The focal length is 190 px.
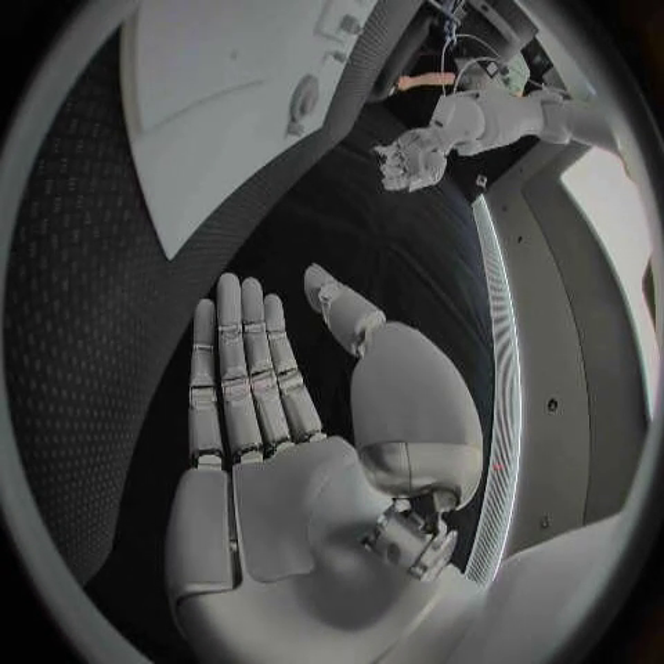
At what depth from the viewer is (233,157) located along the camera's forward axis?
0.16 meters

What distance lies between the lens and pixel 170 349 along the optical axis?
0.22 metres

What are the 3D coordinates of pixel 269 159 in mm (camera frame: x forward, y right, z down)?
(228, -90, -209)

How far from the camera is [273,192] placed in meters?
0.33

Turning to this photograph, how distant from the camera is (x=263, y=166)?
0.24 m

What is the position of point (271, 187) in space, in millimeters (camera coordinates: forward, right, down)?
(308, -108, -222)

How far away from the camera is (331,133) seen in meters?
0.42

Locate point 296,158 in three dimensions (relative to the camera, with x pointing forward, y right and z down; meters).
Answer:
(0.331, -0.067, -0.299)

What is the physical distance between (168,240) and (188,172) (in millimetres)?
56

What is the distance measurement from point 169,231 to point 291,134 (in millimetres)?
217

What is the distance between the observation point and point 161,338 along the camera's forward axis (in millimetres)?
191

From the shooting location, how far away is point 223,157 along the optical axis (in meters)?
0.14

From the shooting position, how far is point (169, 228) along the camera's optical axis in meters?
0.13

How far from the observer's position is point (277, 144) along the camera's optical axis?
0.22 meters
